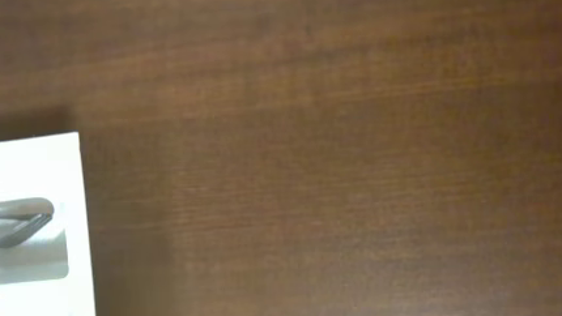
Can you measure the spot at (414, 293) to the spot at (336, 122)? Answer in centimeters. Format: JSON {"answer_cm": 16.3}
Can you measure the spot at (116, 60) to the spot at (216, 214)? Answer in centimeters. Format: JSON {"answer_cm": 17.4}
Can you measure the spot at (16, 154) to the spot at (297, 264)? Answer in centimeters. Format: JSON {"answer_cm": 25.2}
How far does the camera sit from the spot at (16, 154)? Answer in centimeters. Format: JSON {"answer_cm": 33.3}
